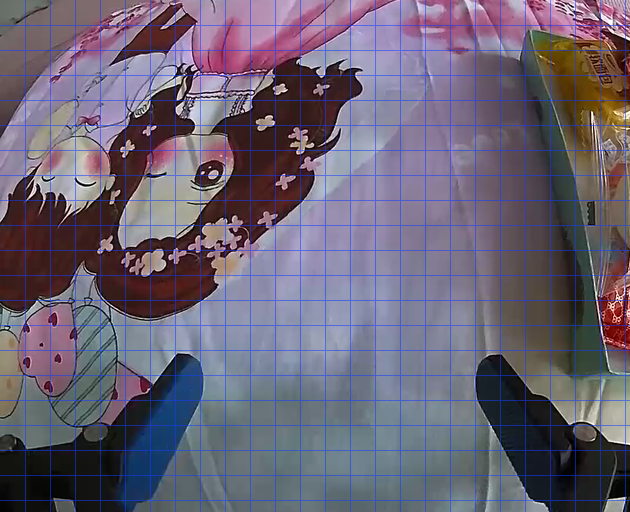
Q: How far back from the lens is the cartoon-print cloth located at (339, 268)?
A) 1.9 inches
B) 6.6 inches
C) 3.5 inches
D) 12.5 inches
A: B
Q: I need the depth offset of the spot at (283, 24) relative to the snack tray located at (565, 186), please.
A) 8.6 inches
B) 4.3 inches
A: B
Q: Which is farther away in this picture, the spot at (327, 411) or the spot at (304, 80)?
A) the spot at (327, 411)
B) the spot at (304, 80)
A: B
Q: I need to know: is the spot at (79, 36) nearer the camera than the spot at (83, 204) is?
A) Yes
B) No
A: B
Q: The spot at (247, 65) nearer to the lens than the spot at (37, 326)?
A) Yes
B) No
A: B
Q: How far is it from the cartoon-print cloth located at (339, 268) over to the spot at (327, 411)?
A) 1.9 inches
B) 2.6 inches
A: B
